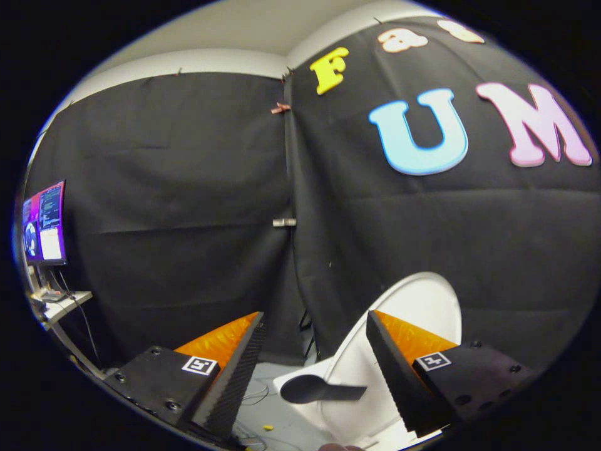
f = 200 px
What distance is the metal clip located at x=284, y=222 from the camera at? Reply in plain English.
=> The metal clip located at x=284, y=222 appears at a camera distance of 1.028 metres.
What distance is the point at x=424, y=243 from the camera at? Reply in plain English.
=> The point at x=424, y=243 appears at a camera distance of 0.561 metres.
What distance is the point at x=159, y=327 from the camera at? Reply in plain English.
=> The point at x=159, y=327 appears at a camera distance of 0.671 metres.
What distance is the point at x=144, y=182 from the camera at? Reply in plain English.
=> The point at x=144, y=182 appears at a camera distance of 0.649 metres.
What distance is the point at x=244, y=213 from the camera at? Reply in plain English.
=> The point at x=244, y=213 appears at a camera distance of 0.915 metres.
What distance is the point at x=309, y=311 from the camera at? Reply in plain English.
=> The point at x=309, y=311 appears at a camera distance of 1.084 metres.
